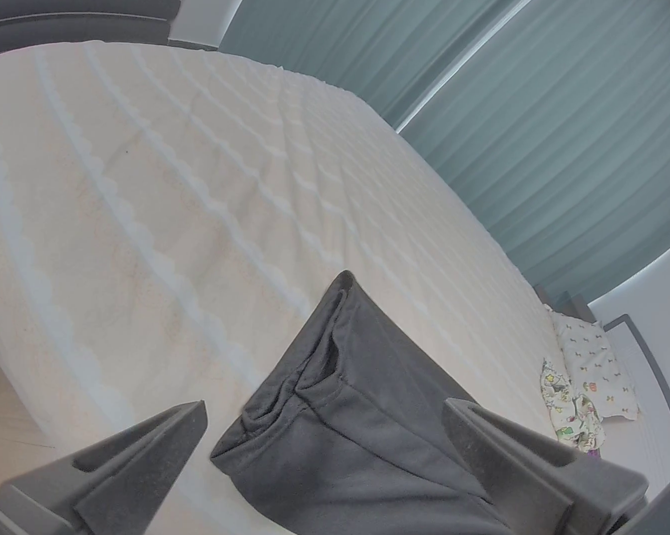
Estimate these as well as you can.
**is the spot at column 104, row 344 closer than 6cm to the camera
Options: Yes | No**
No

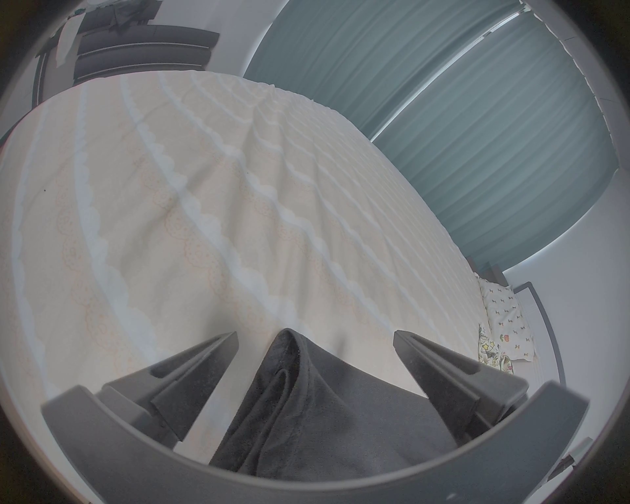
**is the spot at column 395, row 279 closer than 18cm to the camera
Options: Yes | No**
No

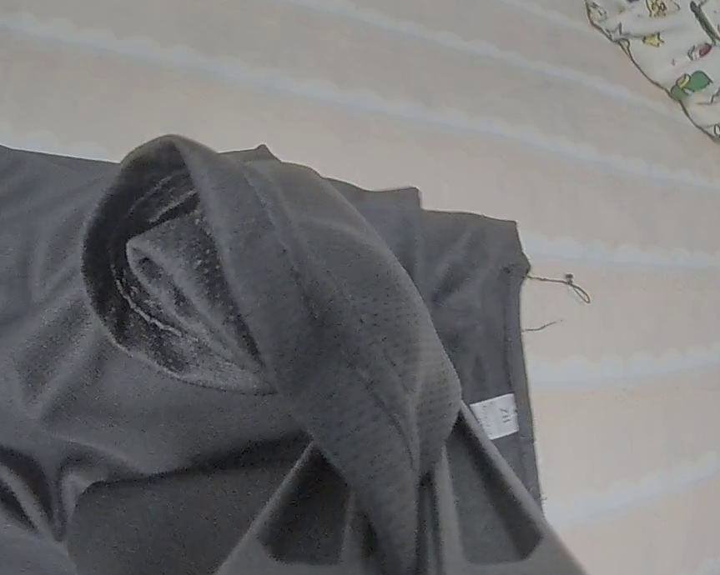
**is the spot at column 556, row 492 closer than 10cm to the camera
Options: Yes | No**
No

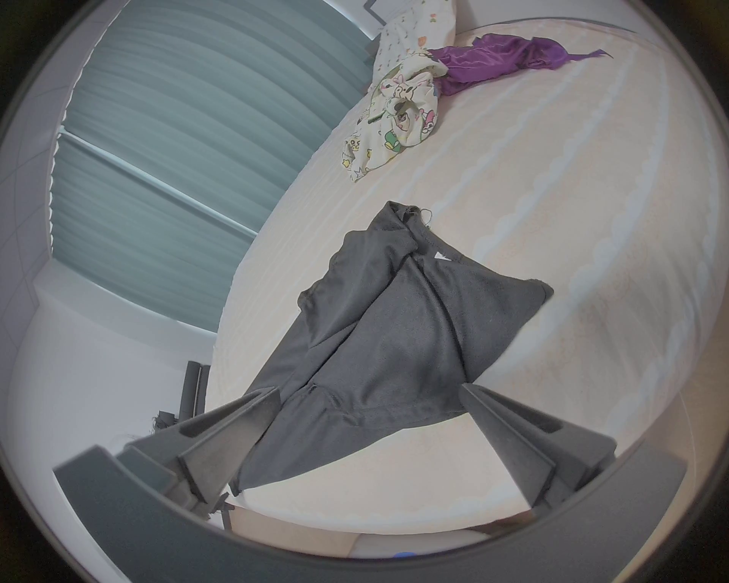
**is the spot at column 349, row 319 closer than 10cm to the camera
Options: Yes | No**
No

